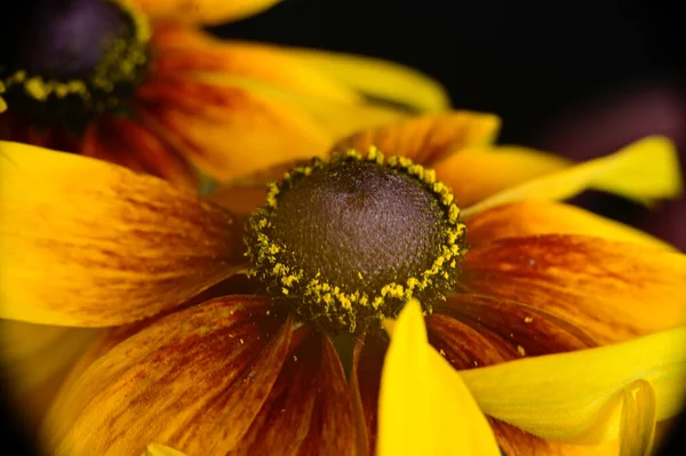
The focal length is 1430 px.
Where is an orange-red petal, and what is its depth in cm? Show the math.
Location: (427, 136)
Opposite edges: (333, 148), (499, 126)
Size in pixels = sqrt((499 - 333)**2 + (148 - 126)**2) = 167 px
True size ~ 1.7 cm
Depth = focal length * true size / size in pixels = 1430 * 1.7 / 167 = 14.6 cm
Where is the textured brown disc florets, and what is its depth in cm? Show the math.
Location: (356, 240)
Opposite edges: (248, 252), (463, 229)
Size in pixels = sqrt((463 - 248)**2 + (252 - 229)**2) = 216 px
True size ~ 1.9 cm
Depth = focal length * true size / size in pixels = 1430 * 1.9 / 216 = 12.6 cm
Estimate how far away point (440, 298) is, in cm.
12.8
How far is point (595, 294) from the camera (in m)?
0.132
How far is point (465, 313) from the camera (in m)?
0.129
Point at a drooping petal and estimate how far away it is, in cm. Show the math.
Location: (604, 173)
Opposite edges: (462, 212), (677, 164)
Size in pixels = sqrt((677 - 462)**2 + (212 - 164)**2) = 220 px
True size ~ 2.3 cm
Depth = focal length * true size / size in pixels = 1430 * 2.3 / 220 = 14.9 cm
